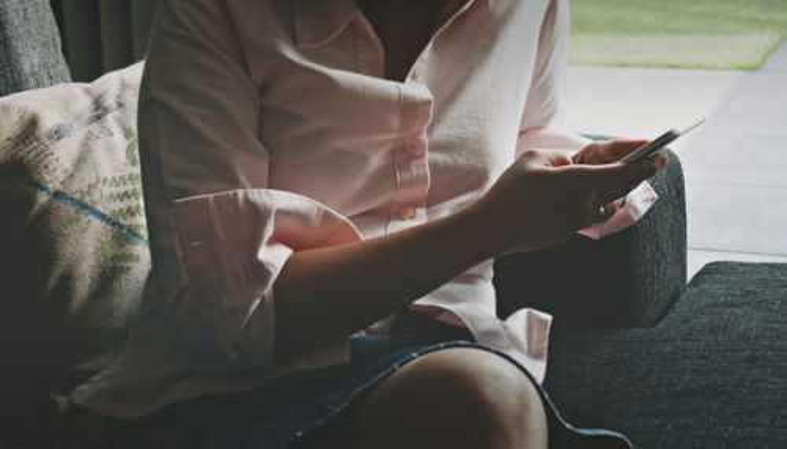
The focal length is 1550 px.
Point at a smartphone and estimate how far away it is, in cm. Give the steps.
Position in the image: (658, 144)
Edge pixels: (620, 161), (704, 118)
Span in pixels = sqrt((704 - 620)**2 + (161 - 118)**2) = 94 px
Real span ~ 8.5 cm
Distance from the camera = focal length * real span / span in pixels = 1550 * 8.5 / 94 = 140.2 cm
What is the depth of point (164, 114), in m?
1.513
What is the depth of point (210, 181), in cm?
150.4
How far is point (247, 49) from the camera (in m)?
1.567
